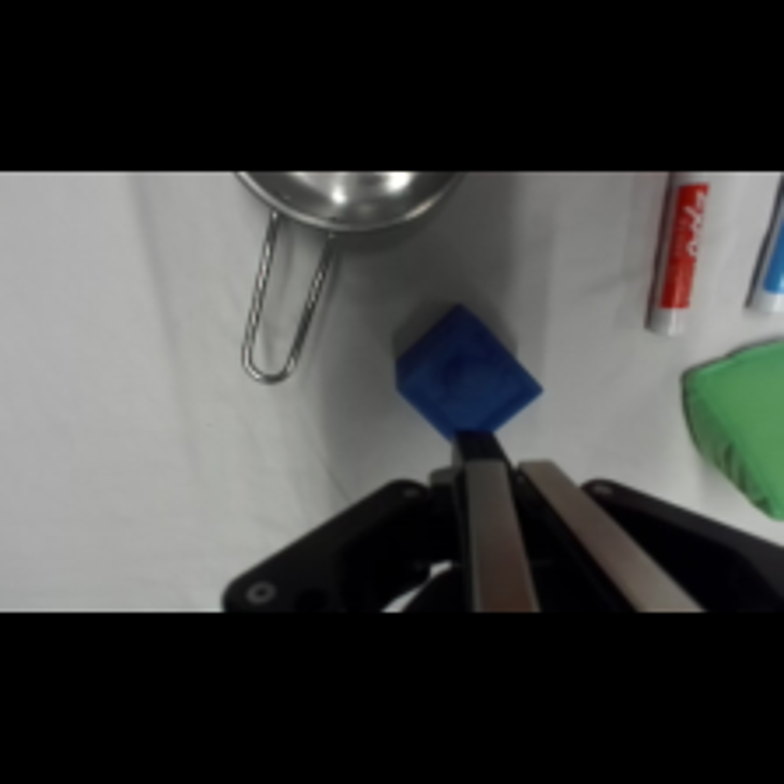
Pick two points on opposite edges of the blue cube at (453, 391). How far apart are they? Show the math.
True size ≈ 5.3 cm
Edge pixels: (427, 416), (501, 347)
Apparent size = √((501 - 427)² + (416 - 347)²) = 101 px
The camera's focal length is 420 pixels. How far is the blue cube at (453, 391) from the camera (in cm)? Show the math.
Distance from the camera = focal length × true size / apparent size = 420 × 5.3 / 101 = 22.0 cm
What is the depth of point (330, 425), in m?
0.28
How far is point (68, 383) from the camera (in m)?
0.27
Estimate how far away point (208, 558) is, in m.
0.32
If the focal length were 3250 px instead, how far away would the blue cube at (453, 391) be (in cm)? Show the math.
Distance from the camera = focal length × true size / apparent size = 3250 × 5.3 / 101 = 170.5 cm
